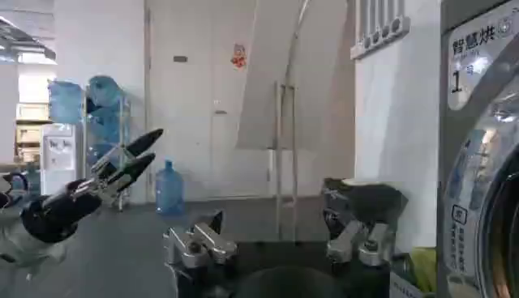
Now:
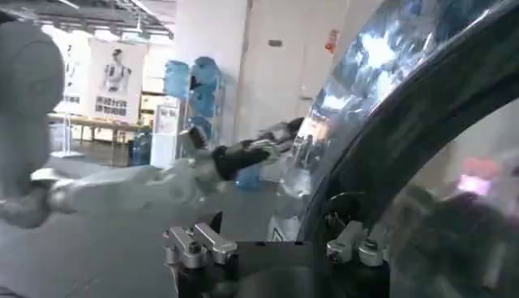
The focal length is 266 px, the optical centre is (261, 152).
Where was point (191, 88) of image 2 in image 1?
[88, 112]
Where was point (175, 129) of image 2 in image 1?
[73, 162]
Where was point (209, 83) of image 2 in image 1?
[111, 105]
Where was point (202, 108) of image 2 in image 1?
[105, 134]
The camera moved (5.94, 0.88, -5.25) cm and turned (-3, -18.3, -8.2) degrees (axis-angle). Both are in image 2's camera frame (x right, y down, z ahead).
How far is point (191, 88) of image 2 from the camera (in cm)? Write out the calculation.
Same point in image 1: (88, 112)
Lens distortion: small
Without the rotation = (88, 112) rotated by (3, 18.3, 8.2) degrees = (197, 88)
Shift in x = 197 - 191 = 6 px, too small to triangulate
Depth by eye ≈ 273.2 cm
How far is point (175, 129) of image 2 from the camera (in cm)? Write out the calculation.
Same point in image 1: (73, 162)
Lens distortion: small
Without the rotation = (73, 162) rotated by (3, 18.3, 8.2) degrees = (181, 130)
Shift in x = 181 - 175 = 6 px, too small to triangulate
Depth by eye ≈ 278.6 cm
